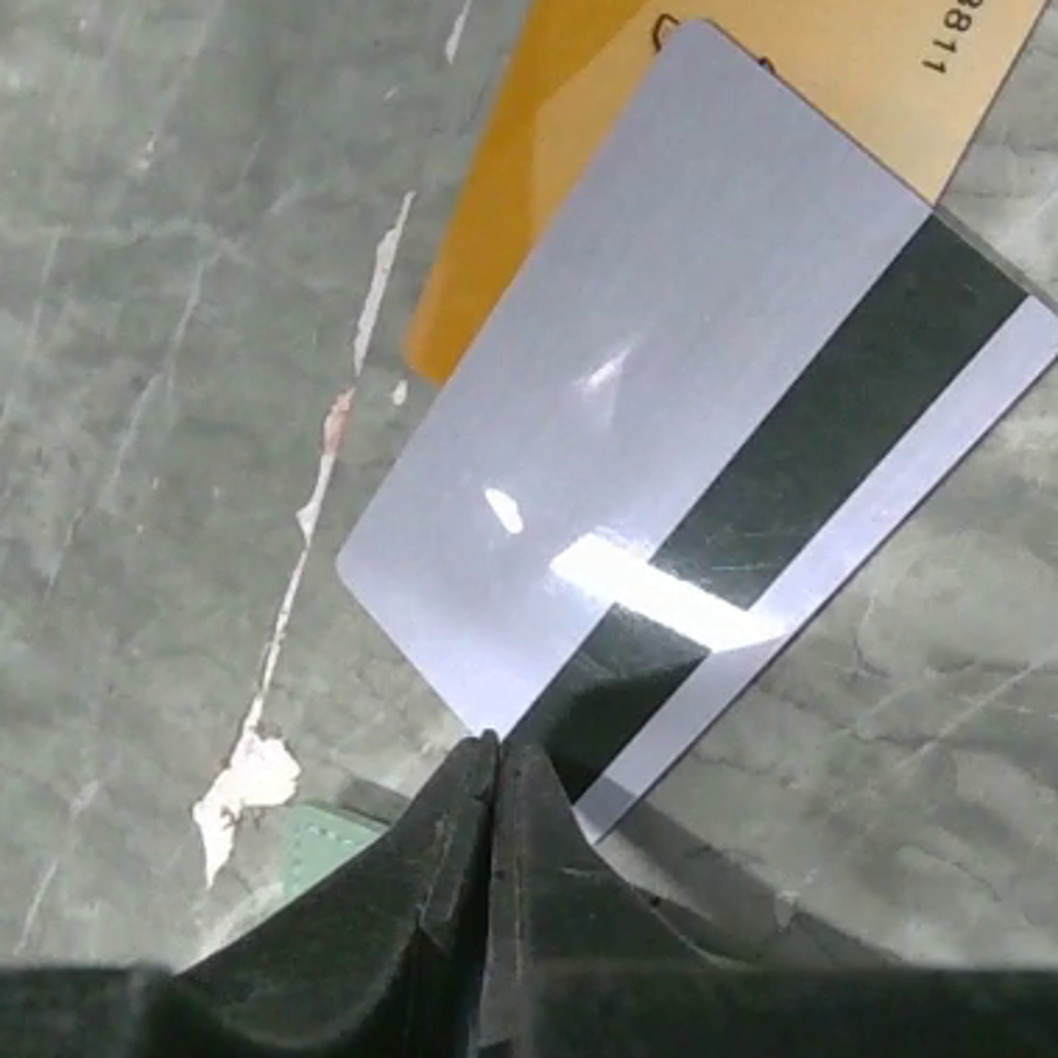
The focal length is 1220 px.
- If the white credit card at pixel [755, 350] were pushed to the left in the image, would it end up nearer the photo's centre?
- Yes.
- Would tapping the white credit card at pixel [755, 350] from the right move it closer to the middle of the image?
- Yes.
